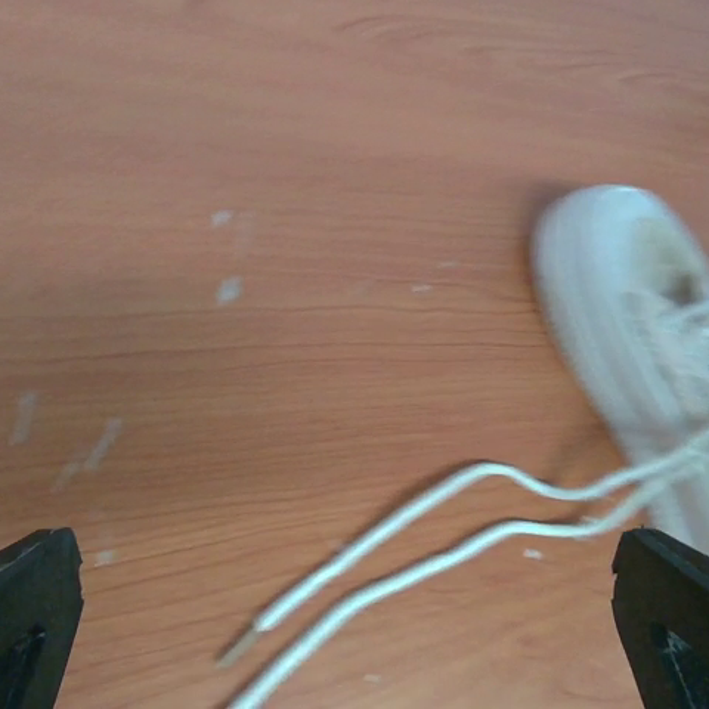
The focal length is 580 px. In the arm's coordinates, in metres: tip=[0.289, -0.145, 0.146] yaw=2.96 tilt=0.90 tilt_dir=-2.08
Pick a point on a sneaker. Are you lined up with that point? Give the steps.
Sneaker: at (652, 338)
Spot straight below the gripper: (208, 586)
Offset right in the image ~ 0.194 m
Offset up in the image ~ 0.112 m
Image right, in the arm's axes = (cos(yaw), sin(yaw)) = (cos(2.96), sin(2.96)) = (-0.984, 0.181)
Image up, in the arm's axes = (-sin(yaw), cos(yaw)) = (-0.181, -0.984)
Move = offset right * image right + offset up * image up = 0.194 * (-0.984, 0.181) + 0.112 * (-0.181, -0.984) = (-0.211, -0.075) m
Target = tip + move = (0.289, -0.145) + (-0.211, -0.075) = (0.078, -0.220) m
Distance to move = sqrt((-0.211)**2 + (-0.075)**2) = 0.224 m
Lined up (within 0.02 m)? 0.224 >= 0.02, so no
